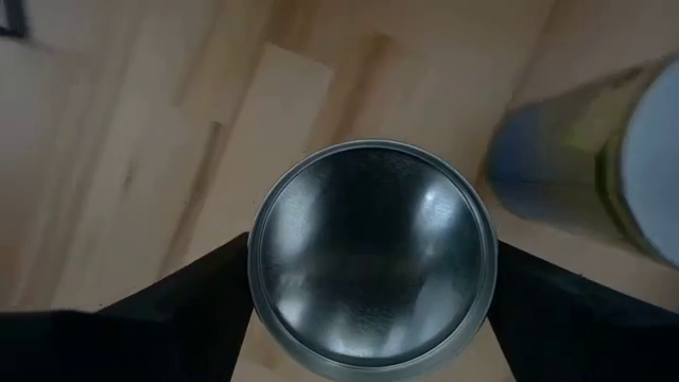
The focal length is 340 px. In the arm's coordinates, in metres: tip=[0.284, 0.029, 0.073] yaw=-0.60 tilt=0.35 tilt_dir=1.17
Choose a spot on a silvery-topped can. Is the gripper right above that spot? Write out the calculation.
Silvery-topped can: at (372, 255)
Spot straight below the gripper: (373, 254)
Error right in the picture ≈ -0.001 m
Error up in the picture ≈ 0.003 m
Picture right, in the arm's axes = (cos(yaw), sin(yaw)) = (cos(-0.60), sin(-0.60)) = (0.825, -0.565)
Picture up, in the arm's axes = (-sin(yaw), cos(yaw)) = (0.565, 0.825)
Move = error right * picture right + error up * picture up = -0.001 * (0.825, -0.565) + 0.003 * (0.565, 0.825) = (0.001, 0.003) m
Goal = tip + move = (0.284, 0.029) + (0.001, 0.003) = (0.285, 0.032) m
Length of the move = sqrt(0.001^2 + 0.003^2) = 0.003 m
Lined up (within 0.02 m)? 0.003 < 0.02, so yes
